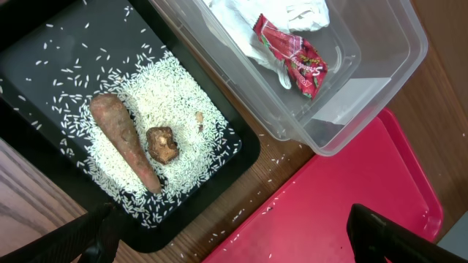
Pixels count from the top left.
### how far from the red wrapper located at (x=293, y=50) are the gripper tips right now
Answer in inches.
10.1

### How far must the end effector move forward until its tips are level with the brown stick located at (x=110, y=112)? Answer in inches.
6.1

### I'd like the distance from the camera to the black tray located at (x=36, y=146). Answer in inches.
9.5

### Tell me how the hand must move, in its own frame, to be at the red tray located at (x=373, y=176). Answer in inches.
right by 9.1, down by 6.6 and forward by 9.9

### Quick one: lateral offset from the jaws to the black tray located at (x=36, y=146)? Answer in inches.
left by 8.0

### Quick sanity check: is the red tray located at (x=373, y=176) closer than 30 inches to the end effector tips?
yes

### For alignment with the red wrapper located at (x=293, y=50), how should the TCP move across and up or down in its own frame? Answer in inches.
right by 2.9 and up by 1.3

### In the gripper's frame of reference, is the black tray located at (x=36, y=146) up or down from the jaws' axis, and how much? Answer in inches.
down by 1.9

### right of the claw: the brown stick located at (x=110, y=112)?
no

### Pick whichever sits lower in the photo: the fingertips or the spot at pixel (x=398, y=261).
the spot at pixel (x=398, y=261)

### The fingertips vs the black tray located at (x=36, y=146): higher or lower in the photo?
lower

